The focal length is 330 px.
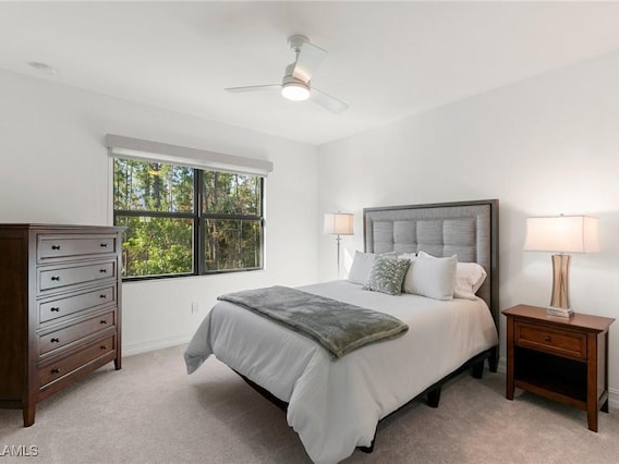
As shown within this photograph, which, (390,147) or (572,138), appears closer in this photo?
(572,138)

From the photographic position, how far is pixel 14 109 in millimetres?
2740

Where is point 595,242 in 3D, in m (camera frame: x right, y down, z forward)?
(2.00, 0.07, 2.27)

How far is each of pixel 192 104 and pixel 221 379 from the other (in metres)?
2.72

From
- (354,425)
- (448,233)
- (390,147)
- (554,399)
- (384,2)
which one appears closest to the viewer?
(354,425)

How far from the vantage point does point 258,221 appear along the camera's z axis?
4439 millimetres

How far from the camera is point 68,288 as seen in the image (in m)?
2.45

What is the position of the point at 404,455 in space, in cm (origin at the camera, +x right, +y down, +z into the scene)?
(54, 126, 184)

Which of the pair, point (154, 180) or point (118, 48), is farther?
point (154, 180)

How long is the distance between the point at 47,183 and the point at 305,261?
312 cm

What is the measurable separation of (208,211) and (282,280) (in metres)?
1.41

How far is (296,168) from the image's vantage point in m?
4.77

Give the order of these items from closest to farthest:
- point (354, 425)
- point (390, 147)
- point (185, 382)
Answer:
1. point (354, 425)
2. point (185, 382)
3. point (390, 147)

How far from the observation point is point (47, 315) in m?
2.28

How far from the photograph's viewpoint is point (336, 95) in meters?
3.16

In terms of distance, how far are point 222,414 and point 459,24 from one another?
9.84 ft

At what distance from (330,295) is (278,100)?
6.68ft

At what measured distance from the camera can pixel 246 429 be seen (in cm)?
209

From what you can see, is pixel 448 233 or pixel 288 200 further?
pixel 288 200

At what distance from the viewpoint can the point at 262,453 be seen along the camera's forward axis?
186 cm

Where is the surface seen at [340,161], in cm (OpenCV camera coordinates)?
(44, -100, 466)

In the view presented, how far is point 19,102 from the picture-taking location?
9.05 ft

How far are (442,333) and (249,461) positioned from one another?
1.46 meters
